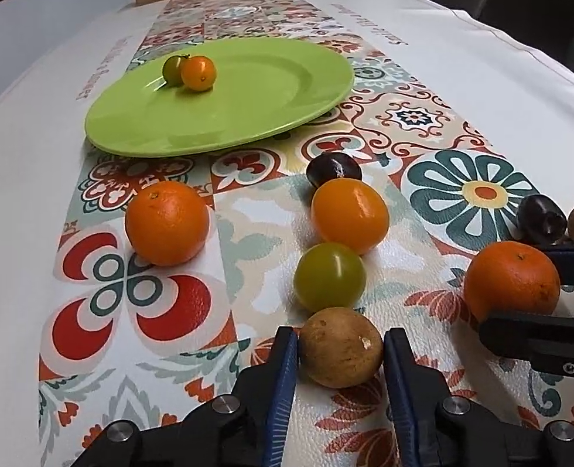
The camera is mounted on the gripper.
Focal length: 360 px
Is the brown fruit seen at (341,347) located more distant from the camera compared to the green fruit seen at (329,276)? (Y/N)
N
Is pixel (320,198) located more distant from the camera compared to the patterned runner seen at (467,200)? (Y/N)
N
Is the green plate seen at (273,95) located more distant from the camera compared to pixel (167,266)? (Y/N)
Y
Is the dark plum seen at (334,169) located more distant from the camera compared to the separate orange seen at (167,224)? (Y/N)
Y
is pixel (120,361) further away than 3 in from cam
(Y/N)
Y
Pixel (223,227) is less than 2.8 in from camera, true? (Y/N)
N
